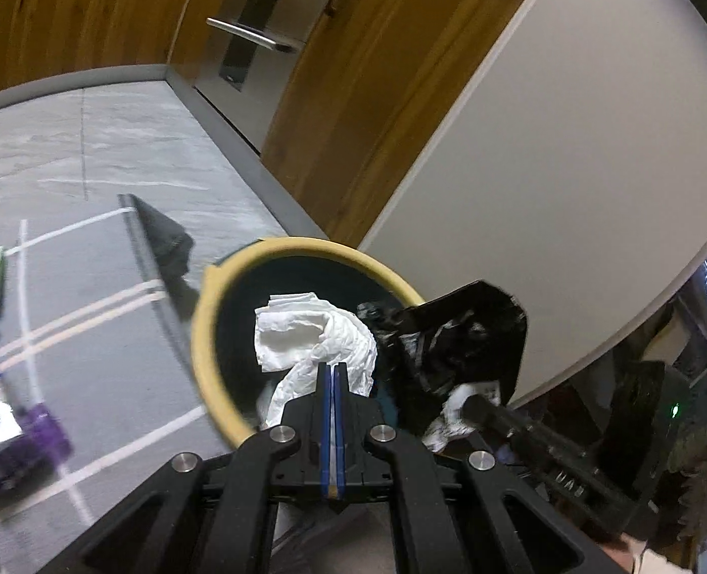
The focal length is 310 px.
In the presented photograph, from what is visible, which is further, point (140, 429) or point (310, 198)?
point (310, 198)

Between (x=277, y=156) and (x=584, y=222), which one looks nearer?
(x=584, y=222)

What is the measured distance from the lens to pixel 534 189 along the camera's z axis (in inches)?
10.60

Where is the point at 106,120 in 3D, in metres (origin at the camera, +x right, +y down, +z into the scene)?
(-0.857, -0.611, 0.723)

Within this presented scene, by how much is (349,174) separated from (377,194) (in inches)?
2.89

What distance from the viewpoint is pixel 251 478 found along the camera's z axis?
0.188 ft

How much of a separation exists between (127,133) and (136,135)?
0.123ft

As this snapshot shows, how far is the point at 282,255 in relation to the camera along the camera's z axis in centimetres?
31.3

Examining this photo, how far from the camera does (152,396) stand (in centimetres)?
18.8

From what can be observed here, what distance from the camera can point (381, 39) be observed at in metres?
0.42

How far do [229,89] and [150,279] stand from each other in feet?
2.62

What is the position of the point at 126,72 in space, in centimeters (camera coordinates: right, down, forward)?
(-104.4, -104.5, 90.7)

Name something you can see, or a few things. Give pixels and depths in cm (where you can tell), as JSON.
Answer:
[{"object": "crumpled white paper towel", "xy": [317, 337], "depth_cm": 14.6}, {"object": "white wall panel", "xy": [564, 181], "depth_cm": 24.5}, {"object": "bag", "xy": [458, 337], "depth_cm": 18.3}, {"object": "trash bin", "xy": [216, 322], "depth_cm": 22.4}, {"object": "purple wrapper", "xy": [29, 444]}, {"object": "grey floor mat", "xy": [99, 292], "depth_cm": 21.1}]

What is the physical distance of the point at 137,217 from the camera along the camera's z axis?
0.933 ft

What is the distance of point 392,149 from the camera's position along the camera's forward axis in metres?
0.48

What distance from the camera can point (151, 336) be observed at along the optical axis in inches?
8.48

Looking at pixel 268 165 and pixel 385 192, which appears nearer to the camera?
pixel 385 192

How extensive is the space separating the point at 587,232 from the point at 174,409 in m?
0.40
